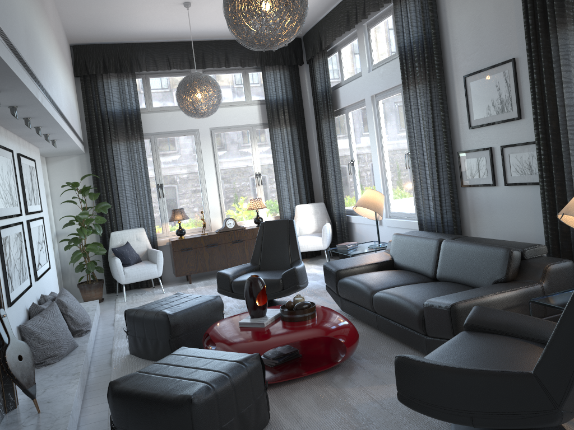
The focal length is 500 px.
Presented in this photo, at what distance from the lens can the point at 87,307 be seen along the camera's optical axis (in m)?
5.21

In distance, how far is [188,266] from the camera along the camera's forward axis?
652 centimetres

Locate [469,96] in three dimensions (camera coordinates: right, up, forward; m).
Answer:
(1.57, 0.85, 4.28)

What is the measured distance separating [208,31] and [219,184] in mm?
2099

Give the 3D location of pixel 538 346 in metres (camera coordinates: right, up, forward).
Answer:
(1.13, -0.68, 2.23)

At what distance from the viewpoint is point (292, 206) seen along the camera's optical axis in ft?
24.1

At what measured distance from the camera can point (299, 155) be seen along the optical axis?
7420mm

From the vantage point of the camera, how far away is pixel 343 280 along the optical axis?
4120 mm

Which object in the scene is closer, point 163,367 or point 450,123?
point 163,367

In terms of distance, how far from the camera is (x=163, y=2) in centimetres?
542

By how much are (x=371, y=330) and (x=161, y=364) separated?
179 cm

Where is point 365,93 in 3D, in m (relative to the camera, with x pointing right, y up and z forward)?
(0.95, 1.24, 6.04)

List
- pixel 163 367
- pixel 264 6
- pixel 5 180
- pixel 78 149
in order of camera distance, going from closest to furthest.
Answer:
pixel 163 367, pixel 264 6, pixel 5 180, pixel 78 149

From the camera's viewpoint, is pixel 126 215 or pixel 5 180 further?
pixel 126 215

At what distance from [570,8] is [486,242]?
162 cm

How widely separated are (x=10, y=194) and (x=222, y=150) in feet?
12.4

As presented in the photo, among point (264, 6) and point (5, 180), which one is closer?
point (264, 6)

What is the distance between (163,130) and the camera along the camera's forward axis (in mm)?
6918

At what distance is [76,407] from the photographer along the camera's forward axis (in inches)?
111

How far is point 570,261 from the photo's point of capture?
302 cm

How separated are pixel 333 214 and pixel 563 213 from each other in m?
4.62

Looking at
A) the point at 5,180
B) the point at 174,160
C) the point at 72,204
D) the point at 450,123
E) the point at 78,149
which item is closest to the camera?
the point at 5,180

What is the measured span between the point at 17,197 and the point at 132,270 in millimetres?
2336
